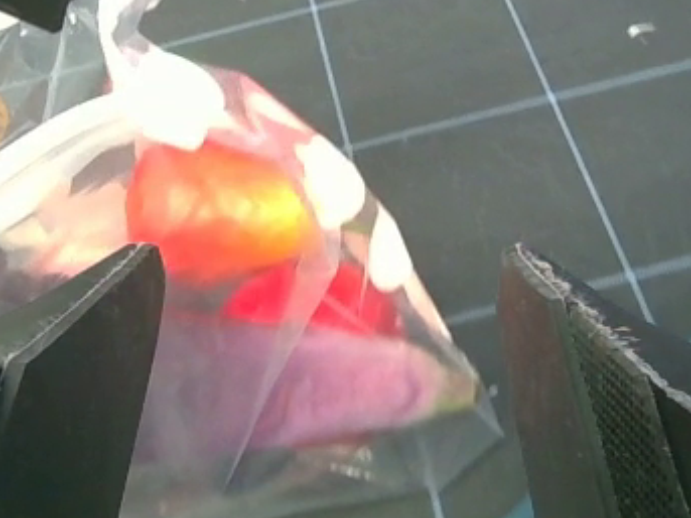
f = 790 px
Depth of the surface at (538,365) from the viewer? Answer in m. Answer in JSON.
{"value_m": 0.125}
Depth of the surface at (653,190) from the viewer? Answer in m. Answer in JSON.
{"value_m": 0.370}
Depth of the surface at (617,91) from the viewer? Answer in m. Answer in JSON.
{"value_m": 0.397}
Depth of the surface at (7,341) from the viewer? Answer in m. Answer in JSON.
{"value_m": 0.095}
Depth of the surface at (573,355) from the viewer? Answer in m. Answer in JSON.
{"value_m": 0.106}
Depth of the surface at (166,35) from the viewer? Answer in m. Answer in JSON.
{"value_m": 0.461}
